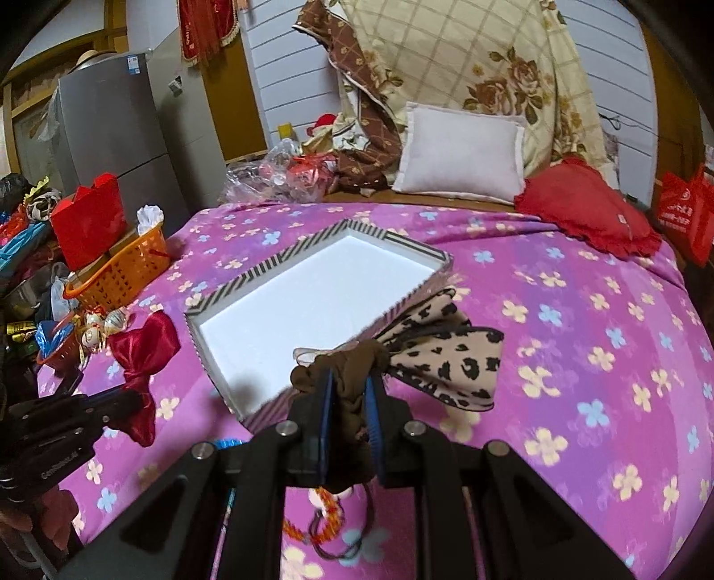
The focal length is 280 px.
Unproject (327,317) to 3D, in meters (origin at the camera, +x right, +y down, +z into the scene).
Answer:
(-0.022, 0.016, 0.346)

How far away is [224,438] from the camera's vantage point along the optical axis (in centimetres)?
23.6

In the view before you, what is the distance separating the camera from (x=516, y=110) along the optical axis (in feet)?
1.939

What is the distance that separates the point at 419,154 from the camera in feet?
2.421

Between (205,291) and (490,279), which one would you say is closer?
(490,279)

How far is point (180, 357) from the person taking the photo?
337 millimetres

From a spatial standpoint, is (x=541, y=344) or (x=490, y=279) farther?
(x=490, y=279)

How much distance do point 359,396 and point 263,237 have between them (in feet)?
1.762

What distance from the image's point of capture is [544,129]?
1.806ft

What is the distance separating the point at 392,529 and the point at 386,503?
0.080 ft

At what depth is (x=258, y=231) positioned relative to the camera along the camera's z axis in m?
0.635

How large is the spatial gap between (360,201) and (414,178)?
182 millimetres

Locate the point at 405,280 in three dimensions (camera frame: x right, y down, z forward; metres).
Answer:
(0.085, -0.035, 0.377)

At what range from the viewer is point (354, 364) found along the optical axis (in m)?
0.119

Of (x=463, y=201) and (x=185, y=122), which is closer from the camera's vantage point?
(x=463, y=201)

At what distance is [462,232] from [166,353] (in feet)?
1.502

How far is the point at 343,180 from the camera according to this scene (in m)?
0.833
